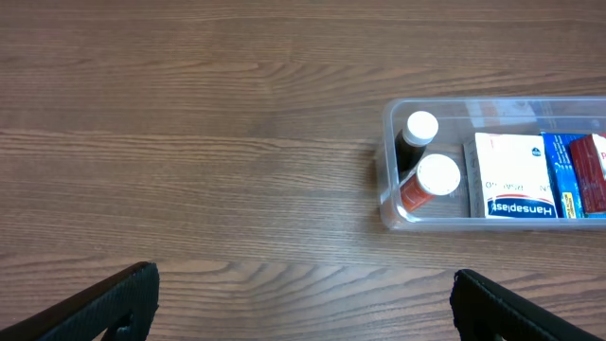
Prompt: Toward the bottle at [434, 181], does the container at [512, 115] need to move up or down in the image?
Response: down

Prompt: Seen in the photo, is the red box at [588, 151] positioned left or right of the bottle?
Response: right

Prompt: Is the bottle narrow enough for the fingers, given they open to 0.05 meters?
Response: yes

